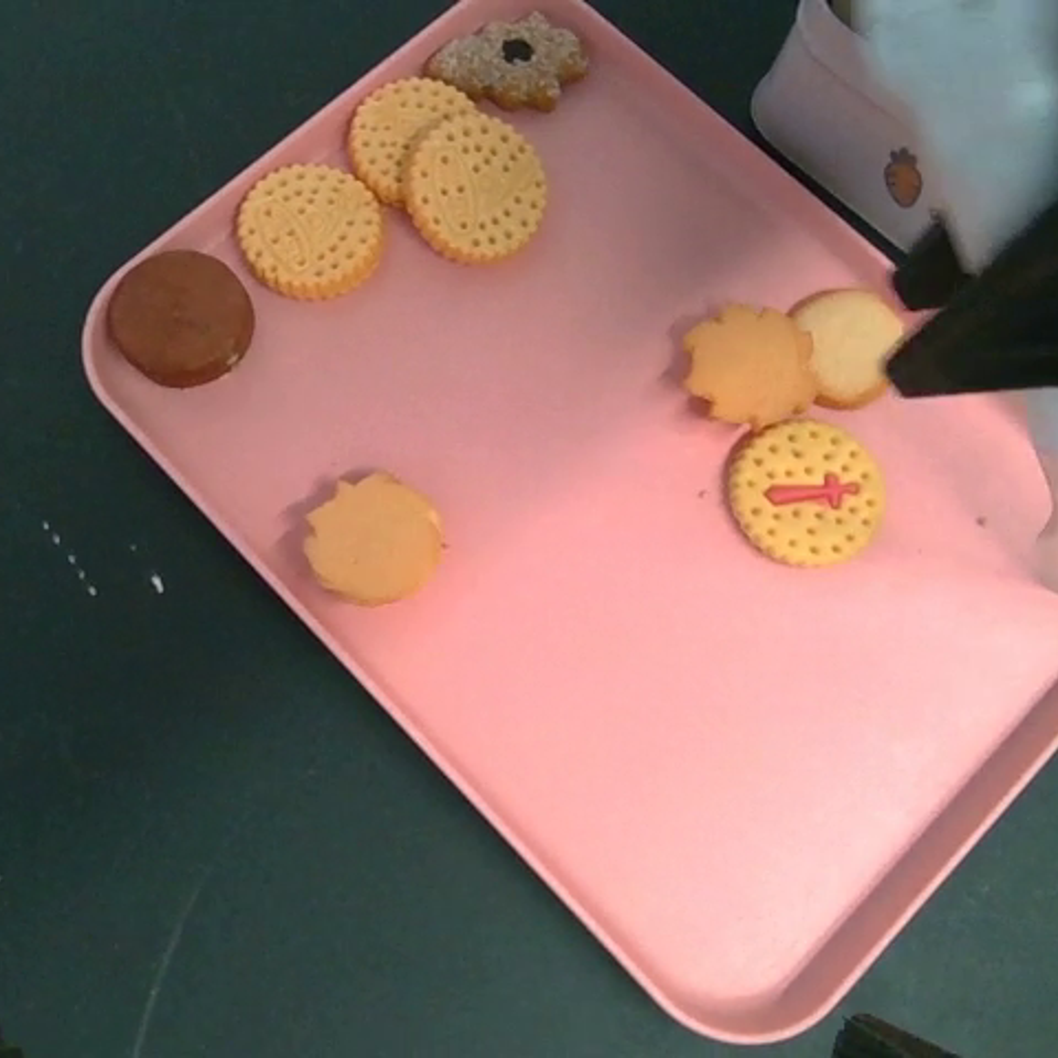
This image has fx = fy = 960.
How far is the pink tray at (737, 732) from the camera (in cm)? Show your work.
True size ≈ 30.4 cm
Edges: (304, 128), (970, 845)
Size in pixels = sqrt((970 - 304)^2 + (845 - 128)^2) = 979 px
Depth = focal length * true size / size in pixels = 960 * 30.4 / 979 = 29.8 cm
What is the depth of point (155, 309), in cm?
30.2
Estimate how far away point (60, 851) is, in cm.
28.0
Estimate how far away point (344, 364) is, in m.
0.314
